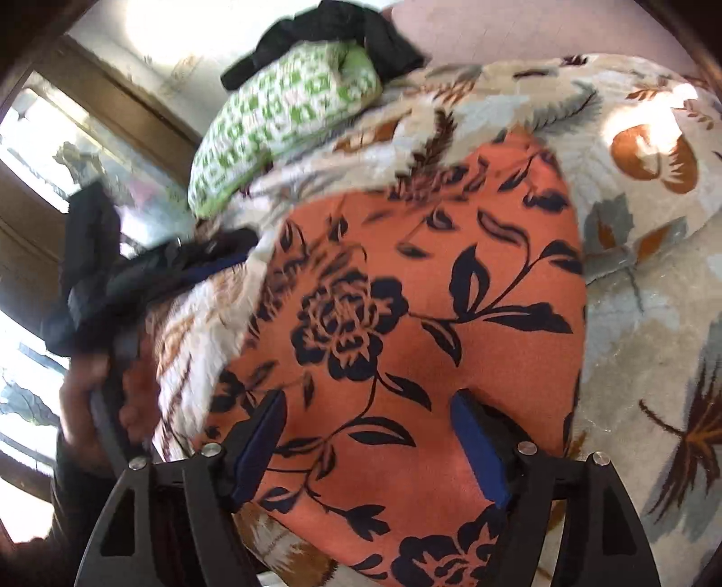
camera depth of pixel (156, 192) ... 0.75m.
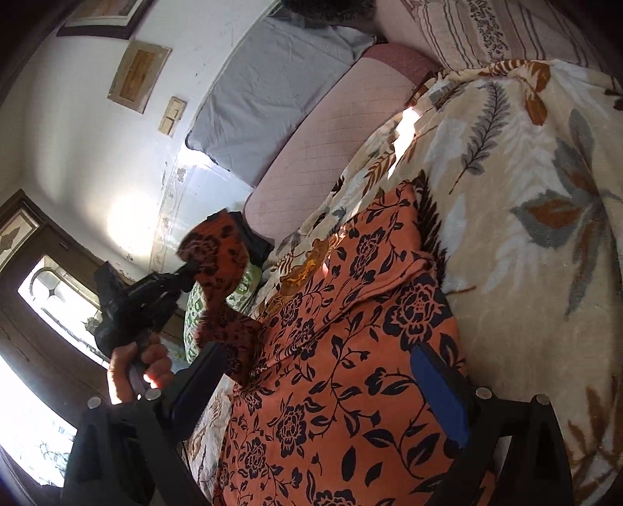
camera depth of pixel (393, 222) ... 0.27m.
